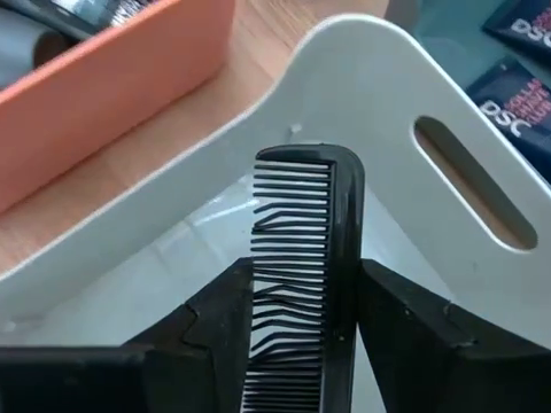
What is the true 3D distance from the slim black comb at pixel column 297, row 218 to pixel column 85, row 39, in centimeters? 15.6 cm.
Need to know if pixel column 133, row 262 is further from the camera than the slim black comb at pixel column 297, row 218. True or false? True.
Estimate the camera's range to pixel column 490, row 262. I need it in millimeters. 150 mm.
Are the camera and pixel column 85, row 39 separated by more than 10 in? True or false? False.
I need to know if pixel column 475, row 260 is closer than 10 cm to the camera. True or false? False.
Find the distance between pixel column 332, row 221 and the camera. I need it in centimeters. 9.9 cm.
